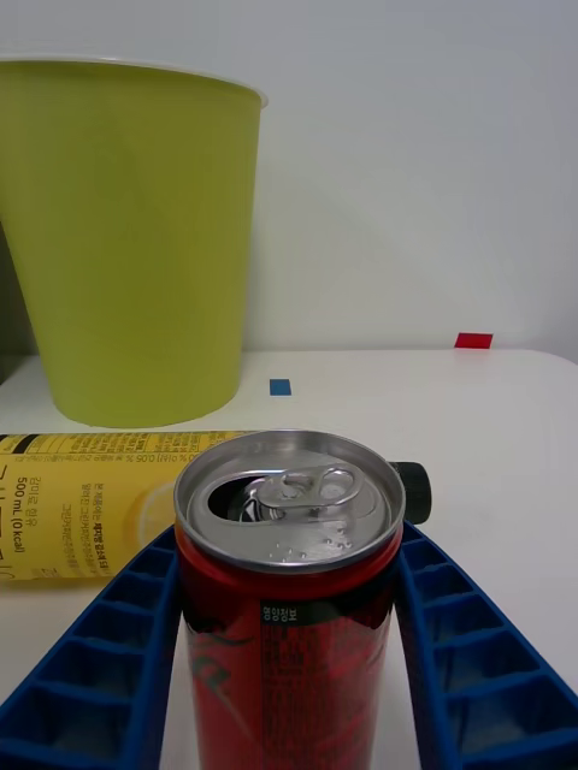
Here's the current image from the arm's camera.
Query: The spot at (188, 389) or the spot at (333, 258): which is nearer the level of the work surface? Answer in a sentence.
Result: It's the spot at (188, 389).
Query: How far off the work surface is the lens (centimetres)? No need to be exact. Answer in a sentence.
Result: The camera is at 17 cm.
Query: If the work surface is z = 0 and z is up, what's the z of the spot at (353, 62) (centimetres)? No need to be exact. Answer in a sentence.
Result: It's 28 cm up.
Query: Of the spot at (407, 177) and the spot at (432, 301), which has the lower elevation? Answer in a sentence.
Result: The spot at (432, 301) is lower.
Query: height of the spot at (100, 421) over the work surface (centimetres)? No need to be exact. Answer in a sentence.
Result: Its height is 0 cm.
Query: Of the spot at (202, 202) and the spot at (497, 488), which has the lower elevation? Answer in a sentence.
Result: The spot at (497, 488) is lower.
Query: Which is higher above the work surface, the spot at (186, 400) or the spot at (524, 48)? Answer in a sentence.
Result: The spot at (524, 48) is higher.
